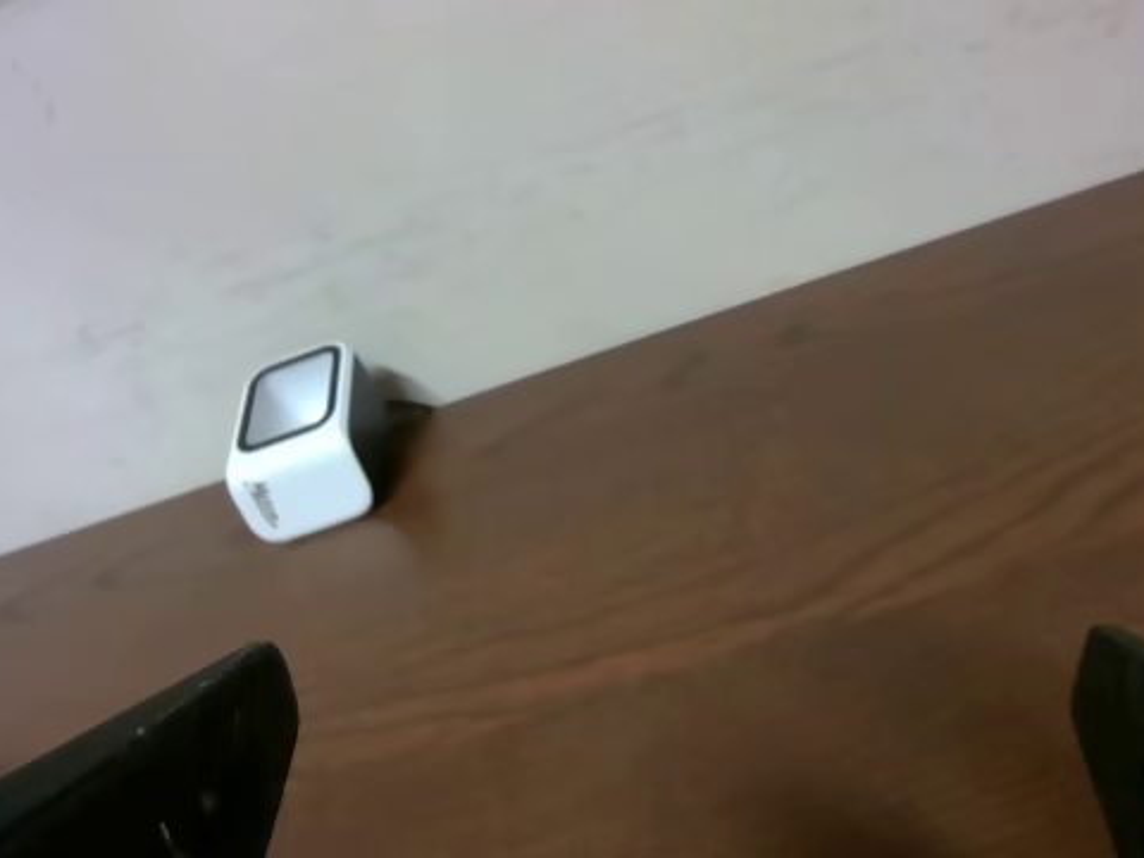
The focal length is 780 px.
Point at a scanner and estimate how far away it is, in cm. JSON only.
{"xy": [303, 444], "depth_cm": 48.1}
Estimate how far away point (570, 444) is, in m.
0.497
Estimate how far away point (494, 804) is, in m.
0.290
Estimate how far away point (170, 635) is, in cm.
46.3
